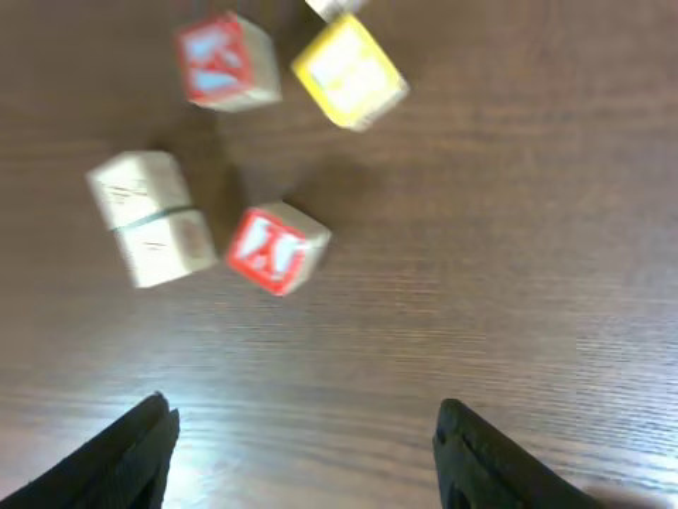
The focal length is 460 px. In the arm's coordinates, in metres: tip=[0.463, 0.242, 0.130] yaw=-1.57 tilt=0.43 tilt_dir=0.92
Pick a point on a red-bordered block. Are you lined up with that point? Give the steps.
Red-bordered block: at (266, 255)
Spot straight below the gripper: (398, 282)
Offset right in the image: about -0.053 m
Offset up in the image: about 0.015 m
Image right, in the arm's axes = (cos(yaw), sin(yaw)) = (cos(-1.57), sin(-1.57)) = (0.001, -1.000)
Image up, in the arm's axes = (-sin(yaw), cos(yaw)) = (1.000, 0.001)
Move = offset right * image right + offset up * image up = -0.053 * (0.001, -1.000) + 0.015 * (1.000, 0.001) = (0.015, 0.053) m
Target = tip + move = (0.463, 0.242) + (0.015, 0.053) = (0.478, 0.295) m
Length of the move = sqrt(0.015^2 + 0.053^2) = 0.055 m
Lined up (within 0.02 m)? 0.055 >= 0.02, so no
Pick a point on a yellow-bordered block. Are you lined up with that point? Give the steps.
Yellow-bordered block: at (343, 68)
Spot straight below the gripper: (398, 282)
Offset right in the image: about -0.018 m
Offset up in the image: about 0.090 m
Image right, in the arm's axes = (cos(yaw), sin(yaw)) = (cos(-1.57), sin(-1.57)) = (0.001, -1.000)
Image up, in the arm's axes = (-sin(yaw), cos(yaw)) = (1.000, 0.001)
Move = offset right * image right + offset up * image up = -0.018 * (0.001, -1.000) + 0.090 * (1.000, 0.001) = (0.090, 0.018) m
Target = tip + move = (0.463, 0.242) + (0.090, 0.018) = (0.553, 0.260) m
Length of the move = sqrt(0.090^2 + 0.018^2) = 0.092 m
Lined up (within 0.02 m)? 0.092 >= 0.02, so no
